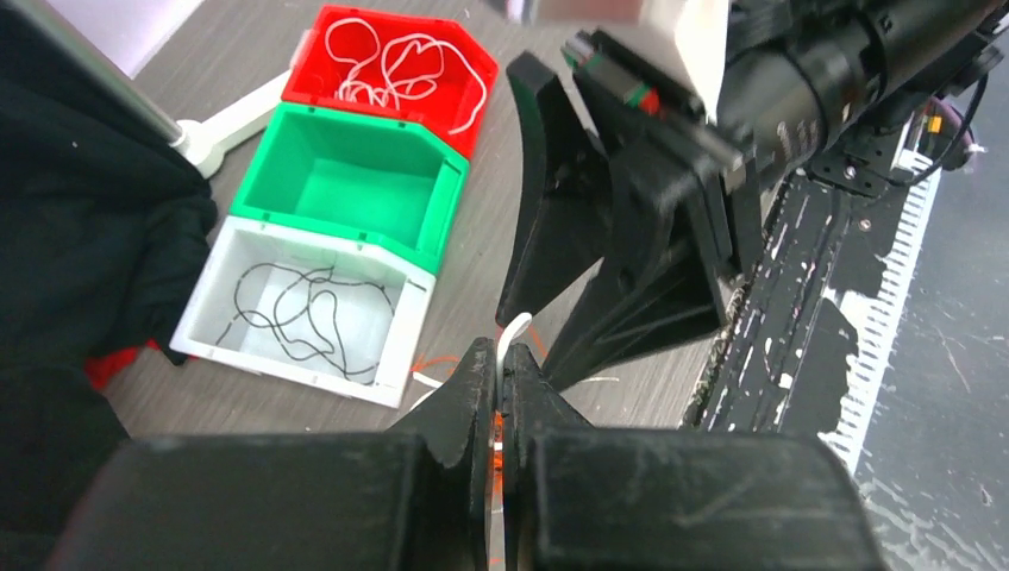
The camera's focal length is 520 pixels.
With the gripper opened to 30cm, will the white bin at pixel <264, 326> fit between the fingers? Yes or no? Yes
What's your best estimate of how long the white bin at pixel <264, 326> is? Answer in cm. A rough figure will do. Digits only. 19
In three-dimensional space, how far apart are the white bin at pixel <264, 326> and the red bin at pixel <425, 89>? Answer in cm. A rough figure will do. Digits only. 30
What's farther from the viewpoint: the metal pole at pixel <106, 70> or the red bin at pixel <425, 89>? red bin
